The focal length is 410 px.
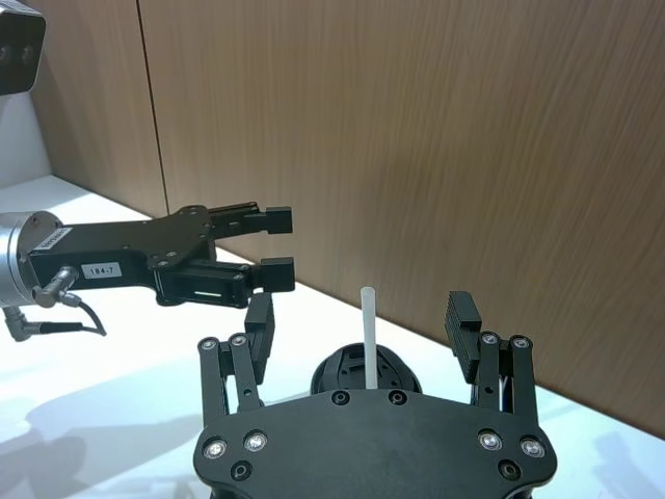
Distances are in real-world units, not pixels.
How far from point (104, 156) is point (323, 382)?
2.086 feet

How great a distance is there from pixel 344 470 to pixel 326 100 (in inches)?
16.20

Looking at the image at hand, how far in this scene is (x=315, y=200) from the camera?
1.679 feet

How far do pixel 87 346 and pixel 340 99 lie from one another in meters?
0.403

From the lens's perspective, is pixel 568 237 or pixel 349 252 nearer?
pixel 568 237

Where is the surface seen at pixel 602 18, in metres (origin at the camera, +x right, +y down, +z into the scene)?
(0.201, -0.174, 0.304)

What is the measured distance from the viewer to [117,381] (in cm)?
43.0

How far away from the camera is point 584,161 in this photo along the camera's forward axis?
1.135 feet

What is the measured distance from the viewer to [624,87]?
313 mm

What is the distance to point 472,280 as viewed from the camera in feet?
1.456

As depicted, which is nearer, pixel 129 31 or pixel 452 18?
pixel 452 18

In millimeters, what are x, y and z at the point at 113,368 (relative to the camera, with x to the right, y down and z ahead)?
(-243, 131, 445)

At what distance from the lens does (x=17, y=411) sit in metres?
0.395

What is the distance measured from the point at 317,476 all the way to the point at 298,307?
17.95 inches

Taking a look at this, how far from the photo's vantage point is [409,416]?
0.113 meters

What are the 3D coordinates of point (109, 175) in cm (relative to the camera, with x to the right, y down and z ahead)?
(-41.3, -13.6, 74.5)

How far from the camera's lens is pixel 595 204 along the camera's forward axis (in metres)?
0.354

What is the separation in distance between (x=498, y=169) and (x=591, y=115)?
0.085m

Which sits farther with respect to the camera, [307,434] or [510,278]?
[510,278]

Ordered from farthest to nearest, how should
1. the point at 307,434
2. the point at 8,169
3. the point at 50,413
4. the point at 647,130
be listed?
the point at 8,169 > the point at 50,413 > the point at 647,130 > the point at 307,434

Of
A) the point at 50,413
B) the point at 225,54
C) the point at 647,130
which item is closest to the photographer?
the point at 647,130

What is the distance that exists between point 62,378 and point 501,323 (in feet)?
1.561

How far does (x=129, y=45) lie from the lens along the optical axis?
0.575 metres
